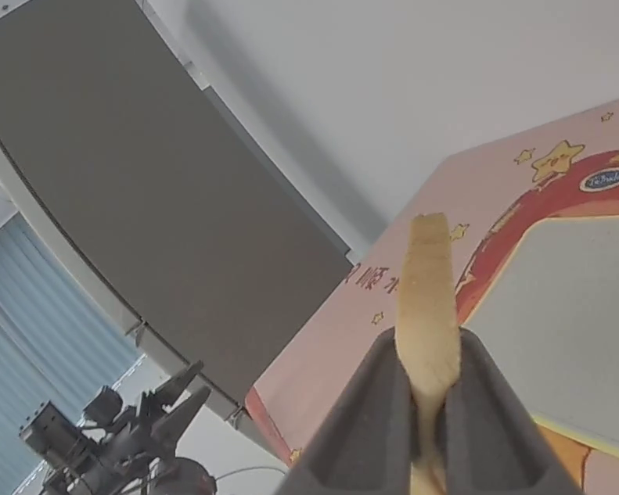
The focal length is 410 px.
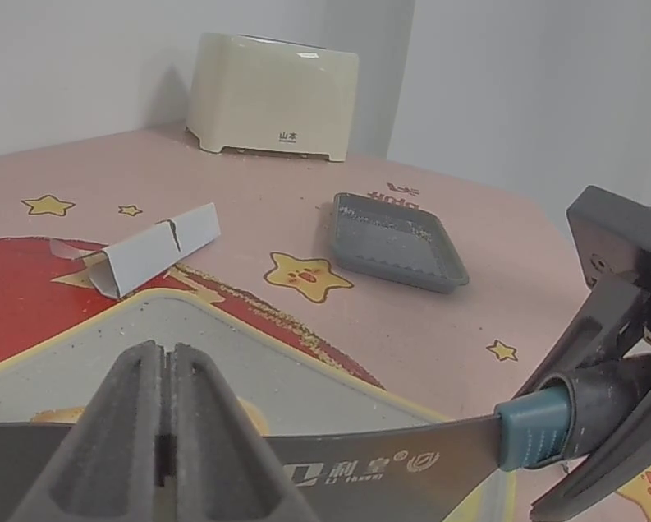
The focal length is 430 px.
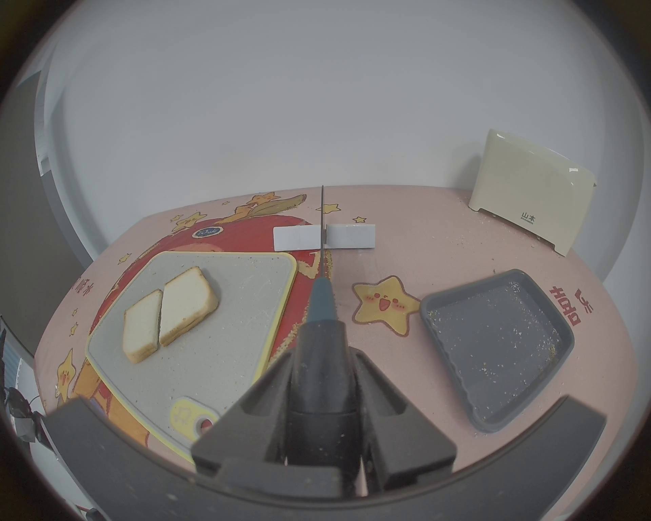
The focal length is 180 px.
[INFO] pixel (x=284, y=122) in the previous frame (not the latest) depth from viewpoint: 23 inches
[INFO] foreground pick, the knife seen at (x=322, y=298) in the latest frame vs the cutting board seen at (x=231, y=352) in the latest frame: the knife
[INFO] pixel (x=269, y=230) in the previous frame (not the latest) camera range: 14 inches
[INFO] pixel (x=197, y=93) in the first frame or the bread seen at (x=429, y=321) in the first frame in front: the bread seen at (x=429, y=321) in the first frame
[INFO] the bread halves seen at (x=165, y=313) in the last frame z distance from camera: 5 inches
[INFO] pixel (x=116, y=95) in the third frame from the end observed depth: 37 inches
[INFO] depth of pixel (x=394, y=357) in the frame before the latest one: 10 inches
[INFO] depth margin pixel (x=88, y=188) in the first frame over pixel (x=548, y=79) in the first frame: 17 inches
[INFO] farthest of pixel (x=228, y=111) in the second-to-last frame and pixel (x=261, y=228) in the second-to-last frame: pixel (x=228, y=111) in the second-to-last frame
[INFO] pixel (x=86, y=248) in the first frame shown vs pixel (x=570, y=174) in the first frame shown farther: pixel (x=86, y=248) in the first frame shown
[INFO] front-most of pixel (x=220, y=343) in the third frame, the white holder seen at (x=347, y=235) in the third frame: pixel (x=220, y=343) in the third frame
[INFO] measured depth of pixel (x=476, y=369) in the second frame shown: 10 inches
